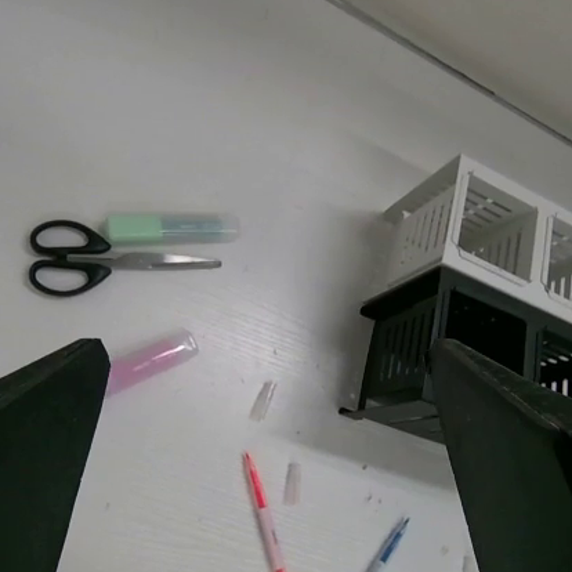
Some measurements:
**Question:** Which arrow key, left or right, moves a cursor on this image from the pink pen at pixel (264, 517) toward the blue pen at pixel (393, 539)?
**Answer:** right

**Question:** Would a person facing the camera see the blue pen at pixel (393, 539) to the left of the pink pen at pixel (264, 517)?
**Answer:** yes

